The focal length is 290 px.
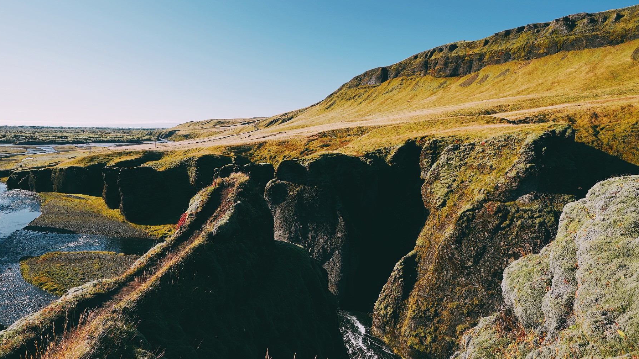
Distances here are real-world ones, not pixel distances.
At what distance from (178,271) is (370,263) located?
3244 centimetres

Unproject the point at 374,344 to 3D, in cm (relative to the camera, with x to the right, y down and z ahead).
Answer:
(600, 1816, 3228)

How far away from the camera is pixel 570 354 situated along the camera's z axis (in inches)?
489

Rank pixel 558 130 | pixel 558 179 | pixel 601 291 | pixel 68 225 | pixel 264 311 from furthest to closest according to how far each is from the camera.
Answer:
1. pixel 68 225
2. pixel 558 130
3. pixel 558 179
4. pixel 264 311
5. pixel 601 291

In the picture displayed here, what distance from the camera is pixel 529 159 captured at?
3300cm

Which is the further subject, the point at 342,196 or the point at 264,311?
the point at 342,196

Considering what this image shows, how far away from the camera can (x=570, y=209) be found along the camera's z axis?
20805 mm

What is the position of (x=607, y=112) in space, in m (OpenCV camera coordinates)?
(50.66, -11.89, 52.44)

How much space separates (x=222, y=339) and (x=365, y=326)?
2454 centimetres

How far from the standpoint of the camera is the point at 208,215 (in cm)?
1928

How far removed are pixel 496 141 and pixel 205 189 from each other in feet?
122

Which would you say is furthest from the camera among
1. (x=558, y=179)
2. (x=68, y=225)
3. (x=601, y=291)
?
(x=68, y=225)

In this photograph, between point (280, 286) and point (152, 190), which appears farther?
point (152, 190)

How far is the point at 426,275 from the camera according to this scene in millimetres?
33067

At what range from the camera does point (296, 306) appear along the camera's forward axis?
21.2 meters

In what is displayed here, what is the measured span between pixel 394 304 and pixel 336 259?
9796 millimetres

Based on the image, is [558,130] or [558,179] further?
[558,130]

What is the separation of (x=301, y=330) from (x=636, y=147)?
54398mm

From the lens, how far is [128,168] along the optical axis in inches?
2688

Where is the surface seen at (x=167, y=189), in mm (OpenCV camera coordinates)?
(-39601, 2605, 73383)

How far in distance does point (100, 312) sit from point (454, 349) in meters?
29.1

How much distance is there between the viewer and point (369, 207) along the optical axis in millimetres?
47914

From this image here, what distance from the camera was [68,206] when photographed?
7289cm
